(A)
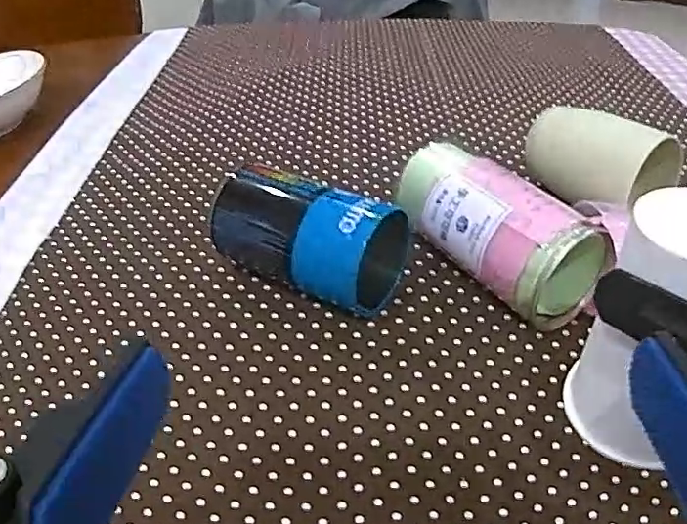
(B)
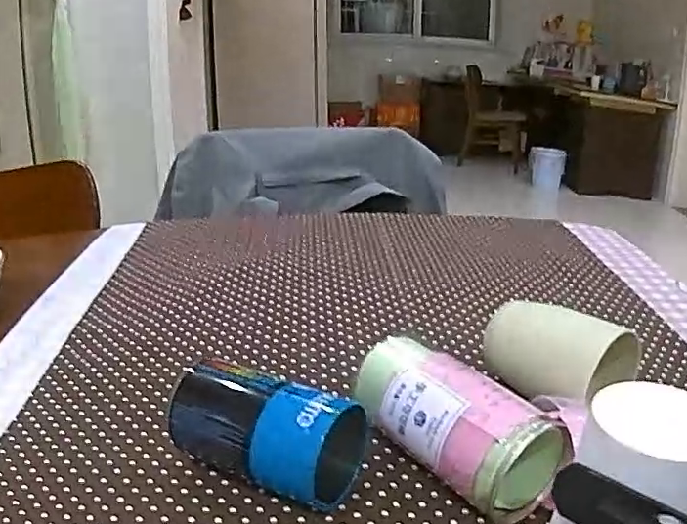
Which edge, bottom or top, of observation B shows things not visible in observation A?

top

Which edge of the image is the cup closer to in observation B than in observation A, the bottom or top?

bottom

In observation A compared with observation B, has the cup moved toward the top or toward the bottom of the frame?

toward the top

